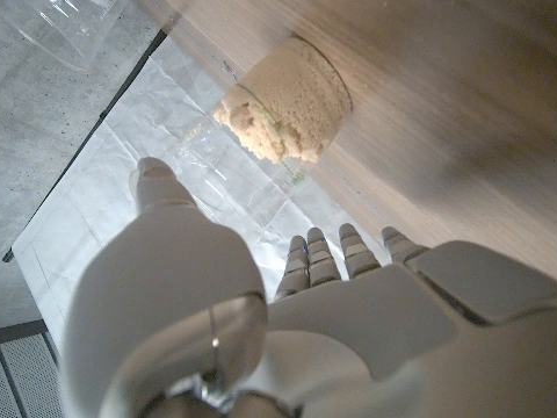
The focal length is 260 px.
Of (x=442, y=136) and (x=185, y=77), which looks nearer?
(x=442, y=136)

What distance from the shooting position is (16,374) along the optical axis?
1196mm

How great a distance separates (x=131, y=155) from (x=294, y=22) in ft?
2.71

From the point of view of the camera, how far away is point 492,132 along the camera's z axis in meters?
0.09

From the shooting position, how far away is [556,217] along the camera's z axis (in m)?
0.10

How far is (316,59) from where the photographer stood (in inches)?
5.76

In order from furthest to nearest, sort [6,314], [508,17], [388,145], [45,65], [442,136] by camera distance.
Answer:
[6,314]
[45,65]
[388,145]
[442,136]
[508,17]

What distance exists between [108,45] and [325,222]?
0.88 m

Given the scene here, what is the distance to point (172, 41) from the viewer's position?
85.2 cm

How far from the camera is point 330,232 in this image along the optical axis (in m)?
0.60

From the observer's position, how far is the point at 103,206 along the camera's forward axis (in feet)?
2.68

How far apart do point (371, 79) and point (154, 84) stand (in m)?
0.90

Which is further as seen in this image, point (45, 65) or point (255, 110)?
point (45, 65)

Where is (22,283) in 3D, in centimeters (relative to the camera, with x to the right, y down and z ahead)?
(-121.0, 32.6, 121.6)

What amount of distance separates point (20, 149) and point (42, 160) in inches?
2.85

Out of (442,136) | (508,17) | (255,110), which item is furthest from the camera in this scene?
(255,110)

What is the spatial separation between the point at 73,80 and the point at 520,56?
1.13 m

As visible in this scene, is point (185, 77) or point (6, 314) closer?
point (185, 77)

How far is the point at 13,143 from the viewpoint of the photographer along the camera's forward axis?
84.7 centimetres

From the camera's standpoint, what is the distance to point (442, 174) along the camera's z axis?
136 millimetres

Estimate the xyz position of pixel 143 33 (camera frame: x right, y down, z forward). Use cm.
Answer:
(-46.6, -55.7, 90.7)

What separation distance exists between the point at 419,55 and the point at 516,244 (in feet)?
0.34

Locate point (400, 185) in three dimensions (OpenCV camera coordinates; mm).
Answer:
(93, -16, 196)
